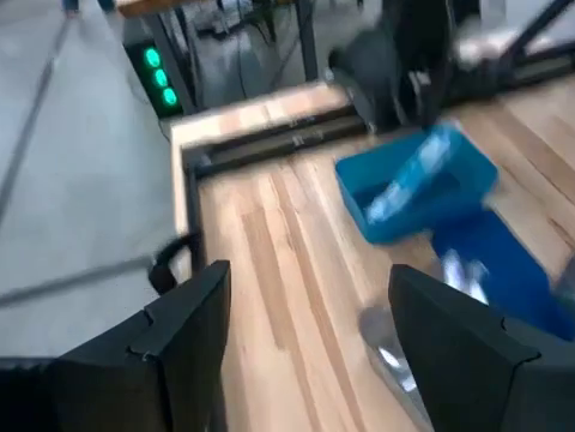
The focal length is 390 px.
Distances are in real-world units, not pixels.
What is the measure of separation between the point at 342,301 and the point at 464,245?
17.6 cm

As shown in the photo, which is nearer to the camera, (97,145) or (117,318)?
(117,318)

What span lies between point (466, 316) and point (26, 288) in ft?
6.542

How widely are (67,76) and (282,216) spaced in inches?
122.61

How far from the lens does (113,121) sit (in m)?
2.427

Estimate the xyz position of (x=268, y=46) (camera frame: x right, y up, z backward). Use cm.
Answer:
(-12.4, 112.0, -256.5)

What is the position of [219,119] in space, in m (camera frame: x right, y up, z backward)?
(-0.134, 0.191, -0.768)

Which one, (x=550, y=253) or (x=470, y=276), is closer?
(x=470, y=276)

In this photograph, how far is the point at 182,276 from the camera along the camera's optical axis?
53.4 cm

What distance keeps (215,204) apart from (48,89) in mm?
2966

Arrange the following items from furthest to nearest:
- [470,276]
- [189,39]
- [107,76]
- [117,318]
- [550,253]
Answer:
1. [107,76]
2. [189,39]
3. [117,318]
4. [550,253]
5. [470,276]

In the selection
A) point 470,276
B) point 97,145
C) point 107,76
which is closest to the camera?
point 470,276

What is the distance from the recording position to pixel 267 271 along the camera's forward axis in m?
0.528

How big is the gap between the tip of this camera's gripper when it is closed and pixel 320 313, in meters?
0.383

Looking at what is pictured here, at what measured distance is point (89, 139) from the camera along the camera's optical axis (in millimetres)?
2340

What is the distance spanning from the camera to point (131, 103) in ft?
8.317

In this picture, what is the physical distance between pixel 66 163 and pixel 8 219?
43.1 centimetres

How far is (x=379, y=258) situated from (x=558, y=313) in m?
0.205

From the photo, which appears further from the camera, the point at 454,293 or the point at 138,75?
the point at 138,75

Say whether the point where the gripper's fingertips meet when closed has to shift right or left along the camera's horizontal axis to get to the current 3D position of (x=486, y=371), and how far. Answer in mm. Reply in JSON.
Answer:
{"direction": "right", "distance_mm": 26}

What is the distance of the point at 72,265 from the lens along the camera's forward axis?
1.705m

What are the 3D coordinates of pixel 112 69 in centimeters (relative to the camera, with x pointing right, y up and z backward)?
(-133.6, 111.7, -292.0)

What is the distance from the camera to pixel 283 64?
2.392 metres

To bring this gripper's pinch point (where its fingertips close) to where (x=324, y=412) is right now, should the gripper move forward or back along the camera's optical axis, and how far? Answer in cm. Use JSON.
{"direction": "forward", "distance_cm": 29.7}

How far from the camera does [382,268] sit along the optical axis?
506mm

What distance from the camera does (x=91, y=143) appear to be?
230.6 centimetres

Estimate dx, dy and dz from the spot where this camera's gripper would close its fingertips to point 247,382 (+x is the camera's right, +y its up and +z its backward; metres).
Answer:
(-0.054, -0.168, -0.327)
